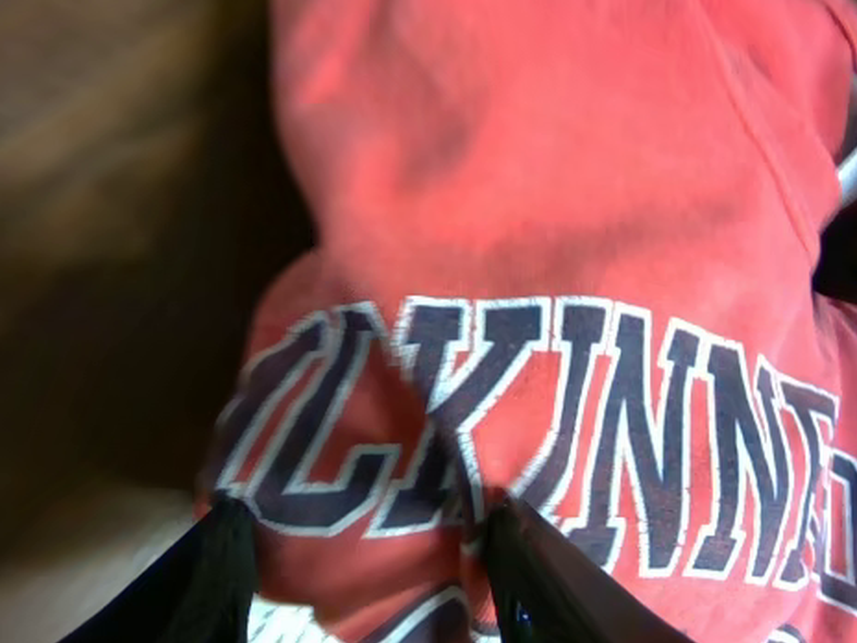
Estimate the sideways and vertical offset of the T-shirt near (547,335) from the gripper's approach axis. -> It's 30 millimeters right and 26 millimeters up.
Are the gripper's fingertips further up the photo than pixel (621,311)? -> No.
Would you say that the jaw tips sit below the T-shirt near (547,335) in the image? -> Yes.
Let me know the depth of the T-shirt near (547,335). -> Maybe 99 millimeters.
